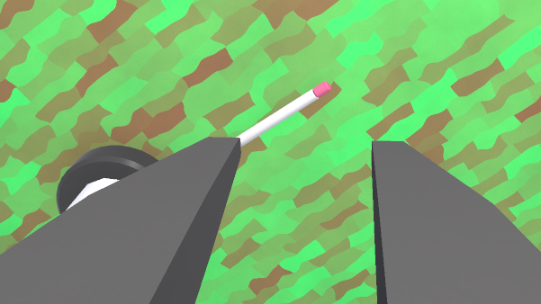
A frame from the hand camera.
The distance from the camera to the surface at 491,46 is 40 cm.
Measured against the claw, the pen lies left.
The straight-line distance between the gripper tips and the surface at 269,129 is 29 cm.
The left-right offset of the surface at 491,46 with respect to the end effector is 11 cm to the right.
